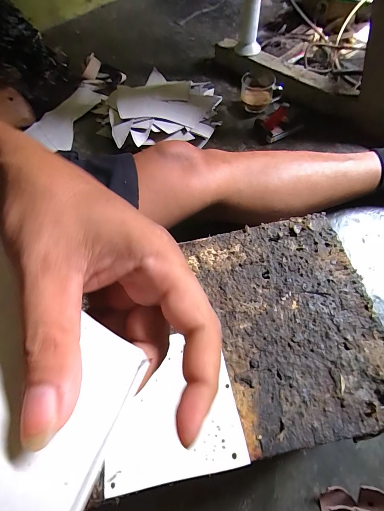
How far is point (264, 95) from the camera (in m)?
0.624
